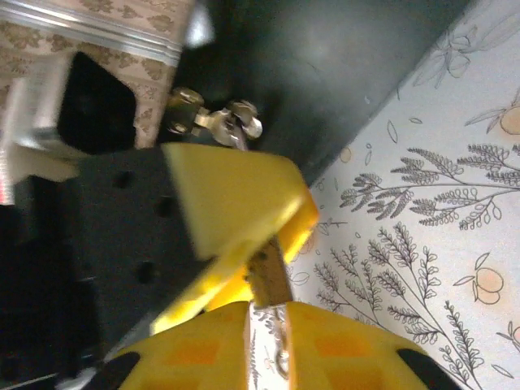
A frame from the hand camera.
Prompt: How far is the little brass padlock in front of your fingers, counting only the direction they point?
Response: 0.007 m

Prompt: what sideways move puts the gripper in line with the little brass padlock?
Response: Right 0.001 m

